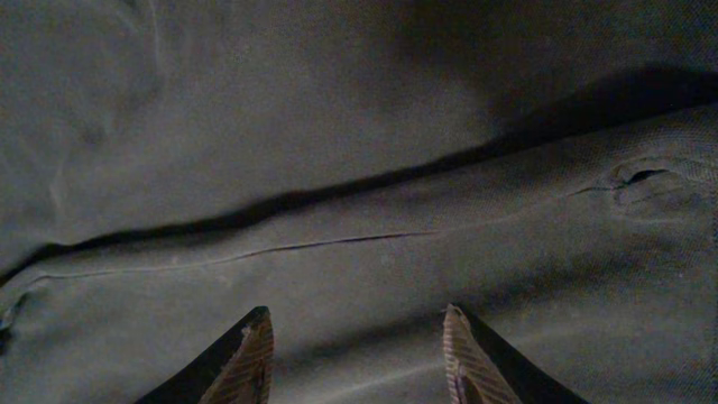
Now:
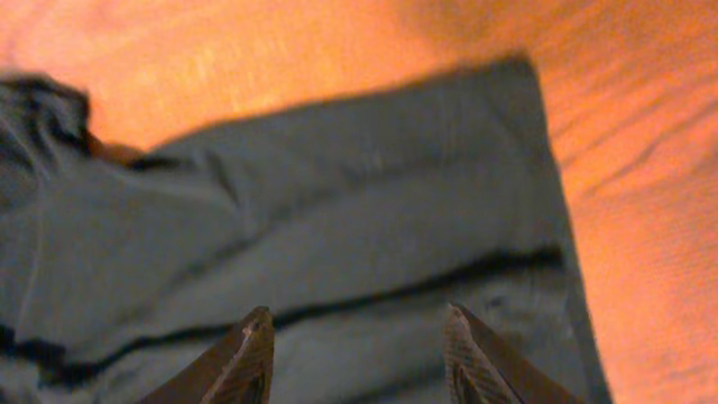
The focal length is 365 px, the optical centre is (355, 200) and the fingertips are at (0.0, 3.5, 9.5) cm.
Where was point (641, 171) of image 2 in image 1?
out of view
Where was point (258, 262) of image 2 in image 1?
[183, 122]
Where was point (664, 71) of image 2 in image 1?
out of view
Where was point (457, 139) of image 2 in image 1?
out of view
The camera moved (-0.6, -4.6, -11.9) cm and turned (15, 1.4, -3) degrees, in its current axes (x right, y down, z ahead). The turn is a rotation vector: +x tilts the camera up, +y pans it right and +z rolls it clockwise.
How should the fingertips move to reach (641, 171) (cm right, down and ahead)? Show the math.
In image 1: out of view, so can't triangulate
Depth ~ 22.9 cm
Right of the camera ~ 18.1 cm
Down from the camera ~ -1.9 cm
Offset = (right, down, depth) - fingertips = (18.1, -1.9, 22.9) - (0.0, 3.5, 9.5) = (18.1, -5.4, 13.4) cm
If I closed now, would that point be between the fingertips? no
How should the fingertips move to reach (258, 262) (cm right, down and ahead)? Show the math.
In image 1: (183, 122)
Lens distortion: small
Corrected for the turn = (183, 122) rotated by (-15, -1.4, 3) degrees = (178, 209)
Shift in x = 178 - 258 = -80 px
Pixels from centre = 178 - 355 = -177 px
Depth = (focal length * move right - pixels from centre * move ahead) / shift = (365 * (-0.6) - (-177) * (-11.9)) / (-80) = (-219 - 2106.3) / (-80) = -2325.3 / (-80) = 29.1 cm
Right of the camera = (x - centre x) * depth / focal length = (258 - 355) * 29.1 / 365 = -7.7 cm
Down from the camera = (y - centre y) * depth / focal length = (262 - 200) * 29.1 / 365 = 4.9 cm
Offset = (right, down, depth) - fingertips = (-7.7, 4.9, 29.1) - (0.0, 3.5, 9.5) = (-7.7, 1.4, 19.6) cm
If I closed now, would that point be between the fingertips? no
